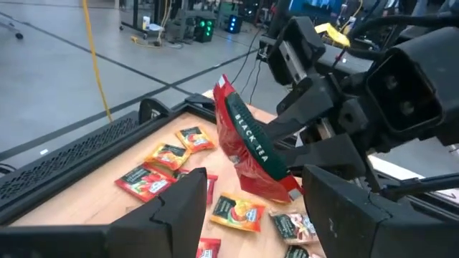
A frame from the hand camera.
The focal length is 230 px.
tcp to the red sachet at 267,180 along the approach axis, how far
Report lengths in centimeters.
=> 1.5 cm.
